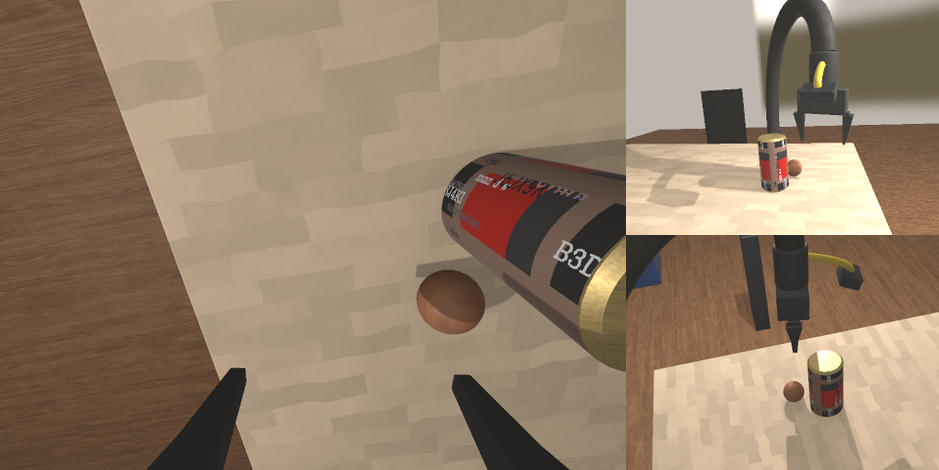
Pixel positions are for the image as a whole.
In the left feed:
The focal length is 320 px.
(1) Measure how far the ball at (450, 302) and the can at (550, 240) are from each other. (in cm)
Solution: Close to 8.6 centimeters.
(2) The can at (550, 240) or the ball at (450, 302), farther from camera?
Solution: The ball is further away.
(3) Camera-to-spot at pixel (527, 146) range, in cm?
Solution: I'd say 20.3 centimeters.
(4) For this photo, is the spot at pixel (471, 240) or the spot at pixel (138, 339) closer to the camera?
Solution: The closer one is the spot at pixel (471, 240).
(5) Depth comparison between the spot at pixel (140, 177) and the spot at pixel (579, 375): which is farther?
Solution: My answer is the spot at pixel (140, 177).
(6) Find the distance between the spot at pixel (492, 5) and the camera. (in cm)
Solution: The spot at pixel (492, 5) sits about 17.6 centimeters away.
(7) what depth is the spot at pixel (181, 13) at
(in cm)
Solution: Around 17.3 centimeters.
